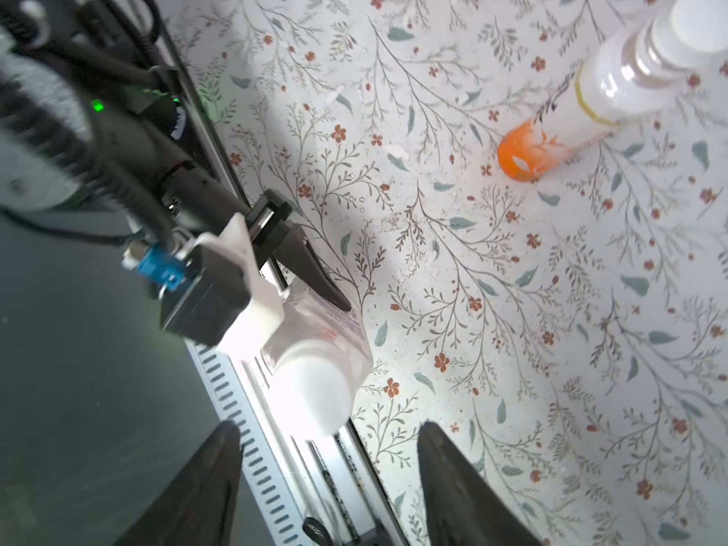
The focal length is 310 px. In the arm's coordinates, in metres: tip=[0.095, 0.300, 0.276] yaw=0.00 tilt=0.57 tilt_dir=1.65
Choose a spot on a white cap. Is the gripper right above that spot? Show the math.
White cap: at (324, 406)
Spot straight below the gripper: (338, 378)
Error right in the picture ~ -0.008 m
Error up in the picture ~ -0.014 m
Picture right, in the arm's axes = (cos(yaw), sin(yaw)) = (cos(0.00), sin(0.00)) = (1.000, 0.000)
Picture up, in the arm's axes = (-sin(yaw), cos(yaw)) = (0.000, 1.000)
Move = error right * picture right + error up * picture up = -0.008 * (1.000, 0.000) + (-0.014) * (0.000, 1.000) = (-0.008, -0.014) m
Target = tip + move = (0.095, 0.300) + (-0.008, -0.014) = (0.087, 0.286) m
Distance to move = sqrt((-0.008)**2 + (-0.014)**2) = 0.016 m
Lined up (within 0.02 m)? 0.016 < 0.02, so yes
